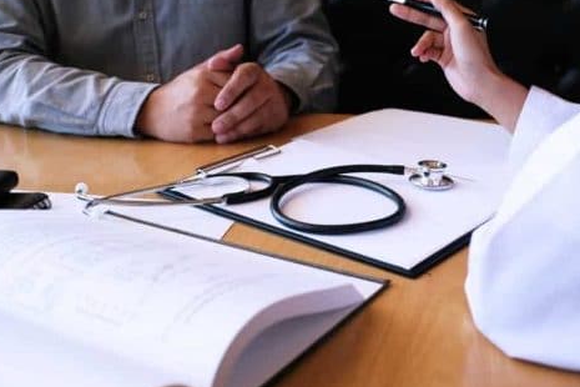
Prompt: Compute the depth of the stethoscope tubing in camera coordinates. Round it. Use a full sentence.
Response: The depth of the stethoscope tubing is 1.05 meters.

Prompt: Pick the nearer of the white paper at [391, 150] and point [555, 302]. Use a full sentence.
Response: Between point [555, 302] and the white paper at [391, 150], the nearer to the camera turns out to be point [555, 302].

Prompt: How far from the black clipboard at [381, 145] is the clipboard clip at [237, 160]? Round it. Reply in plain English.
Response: Straight-line distance, the clipboard clip at [237, 160] to the black clipboard at [381, 145]: 0.17 meters.

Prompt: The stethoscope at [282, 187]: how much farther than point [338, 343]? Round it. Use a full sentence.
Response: Along the optical axis, the stethoscope at [282, 187] is offset behind point [338, 343] by 0.22 meters.

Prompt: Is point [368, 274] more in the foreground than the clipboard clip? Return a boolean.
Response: True

